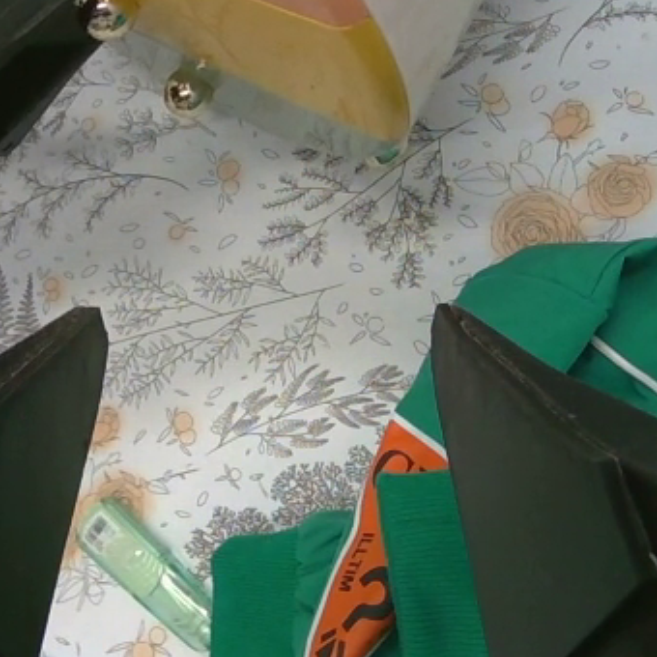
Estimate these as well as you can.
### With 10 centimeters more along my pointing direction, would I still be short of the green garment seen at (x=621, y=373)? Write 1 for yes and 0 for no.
0

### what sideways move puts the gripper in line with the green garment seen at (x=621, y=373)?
I'd say 12.6 centimeters right.

